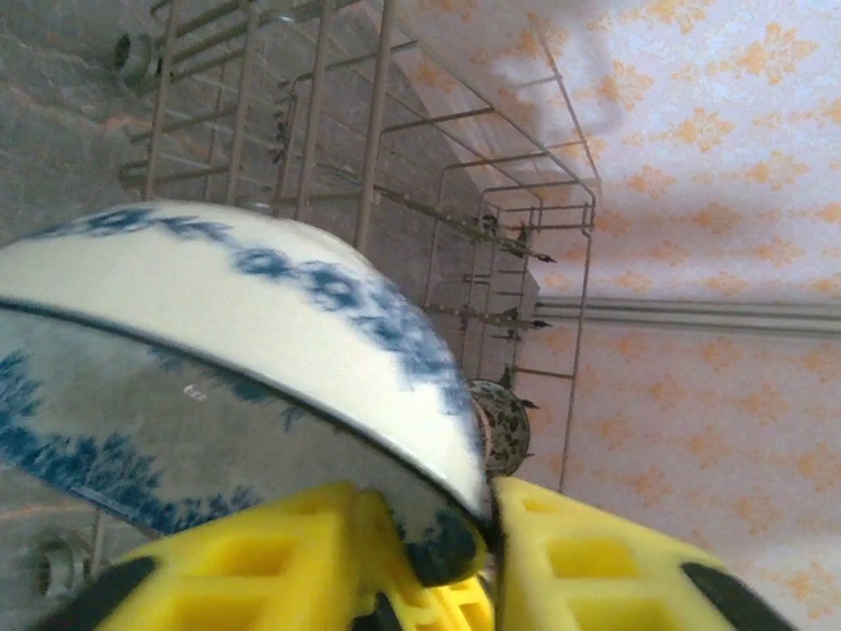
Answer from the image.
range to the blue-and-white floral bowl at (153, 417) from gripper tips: 87mm.
